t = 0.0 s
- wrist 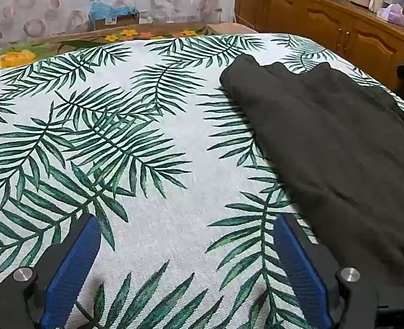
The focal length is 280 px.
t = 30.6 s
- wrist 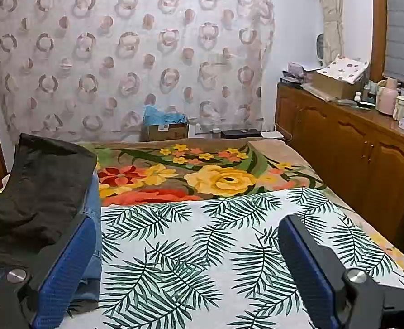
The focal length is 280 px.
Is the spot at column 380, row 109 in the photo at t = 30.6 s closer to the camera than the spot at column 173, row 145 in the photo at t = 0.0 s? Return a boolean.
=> false
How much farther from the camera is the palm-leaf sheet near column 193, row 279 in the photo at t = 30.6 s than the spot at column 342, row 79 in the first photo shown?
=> 112 mm
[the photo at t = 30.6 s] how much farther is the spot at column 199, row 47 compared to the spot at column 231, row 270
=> ~1544 mm
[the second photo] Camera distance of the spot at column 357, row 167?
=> ~1505 mm
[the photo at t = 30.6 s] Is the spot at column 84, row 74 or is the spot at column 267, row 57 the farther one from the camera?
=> the spot at column 267, row 57
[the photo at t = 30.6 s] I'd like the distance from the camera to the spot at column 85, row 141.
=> ~1982 mm
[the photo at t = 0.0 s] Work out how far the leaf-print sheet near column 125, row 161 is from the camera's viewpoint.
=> ~188 mm
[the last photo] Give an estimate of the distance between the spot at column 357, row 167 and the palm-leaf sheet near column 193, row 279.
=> ~1477 mm
